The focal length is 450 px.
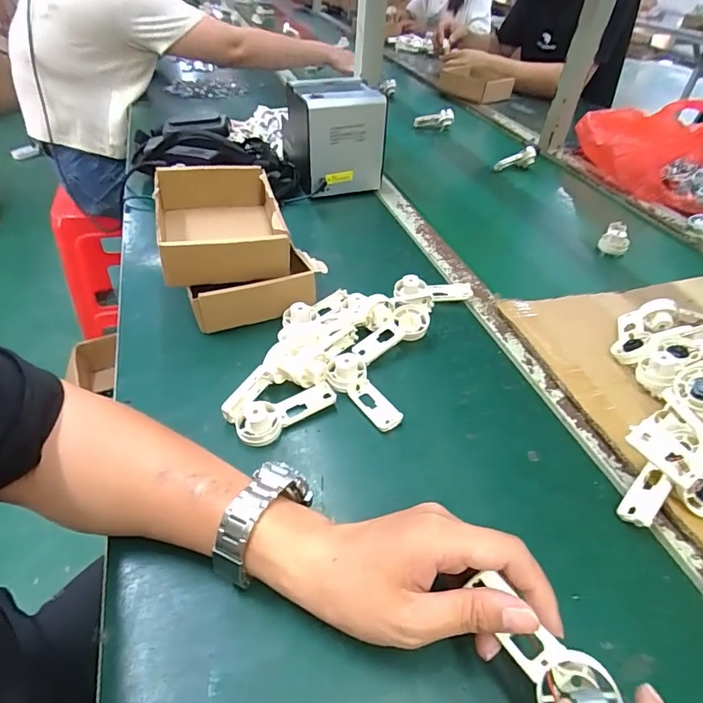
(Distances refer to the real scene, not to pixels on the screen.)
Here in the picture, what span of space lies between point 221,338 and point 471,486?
301mm

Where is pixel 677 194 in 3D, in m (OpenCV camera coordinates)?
(0.593, -0.285, 0.827)

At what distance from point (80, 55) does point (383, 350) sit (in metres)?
1.014

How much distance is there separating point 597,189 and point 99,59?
1109mm

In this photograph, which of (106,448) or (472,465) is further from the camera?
(472,465)

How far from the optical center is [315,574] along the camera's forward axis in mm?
262

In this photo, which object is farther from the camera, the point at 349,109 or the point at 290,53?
the point at 290,53

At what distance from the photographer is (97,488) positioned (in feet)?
1.016

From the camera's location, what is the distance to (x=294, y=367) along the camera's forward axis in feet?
1.434

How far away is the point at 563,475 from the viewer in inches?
15.27

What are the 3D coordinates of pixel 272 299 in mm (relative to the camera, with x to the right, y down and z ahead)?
(-87, -57, 498)

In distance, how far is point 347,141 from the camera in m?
0.697

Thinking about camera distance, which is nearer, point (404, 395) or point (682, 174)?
point (404, 395)

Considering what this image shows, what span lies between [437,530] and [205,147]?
0.656 metres

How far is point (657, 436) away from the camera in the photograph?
0.339 meters

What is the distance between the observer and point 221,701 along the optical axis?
0.272 meters

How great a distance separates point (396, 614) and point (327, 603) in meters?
0.041

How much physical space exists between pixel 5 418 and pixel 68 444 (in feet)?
0.132

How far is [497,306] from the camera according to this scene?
0.546 m

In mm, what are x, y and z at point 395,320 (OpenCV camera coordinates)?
(48, -33, 497)

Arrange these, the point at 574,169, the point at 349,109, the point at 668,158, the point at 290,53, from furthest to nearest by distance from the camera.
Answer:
the point at 290,53
the point at 574,169
the point at 668,158
the point at 349,109

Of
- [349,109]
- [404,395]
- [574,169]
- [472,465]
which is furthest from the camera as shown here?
[574,169]

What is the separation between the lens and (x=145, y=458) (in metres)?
0.315
